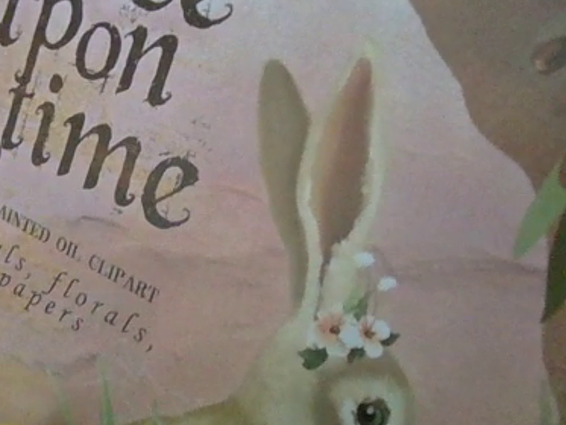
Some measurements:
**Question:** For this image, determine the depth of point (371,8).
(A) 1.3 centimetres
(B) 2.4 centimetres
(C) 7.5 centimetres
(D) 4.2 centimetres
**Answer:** C

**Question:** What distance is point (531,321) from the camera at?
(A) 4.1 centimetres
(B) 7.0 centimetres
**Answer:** B

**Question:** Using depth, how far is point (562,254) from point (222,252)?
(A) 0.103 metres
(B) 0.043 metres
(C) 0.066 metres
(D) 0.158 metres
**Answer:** B

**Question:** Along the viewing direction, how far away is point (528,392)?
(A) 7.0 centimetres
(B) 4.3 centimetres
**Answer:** A

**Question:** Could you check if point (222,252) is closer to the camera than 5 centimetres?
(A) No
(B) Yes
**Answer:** A

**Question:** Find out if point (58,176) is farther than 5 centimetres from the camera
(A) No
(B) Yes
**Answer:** B

